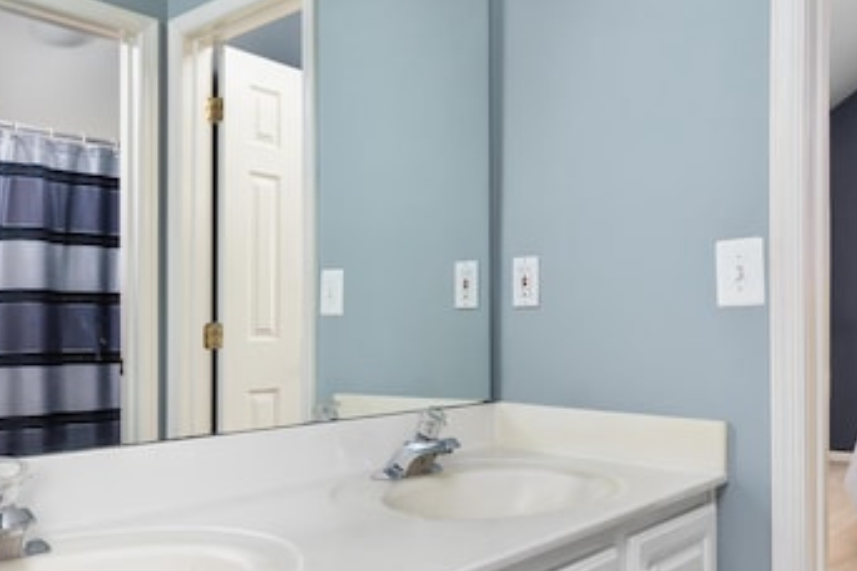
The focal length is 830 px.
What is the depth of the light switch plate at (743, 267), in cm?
155.2
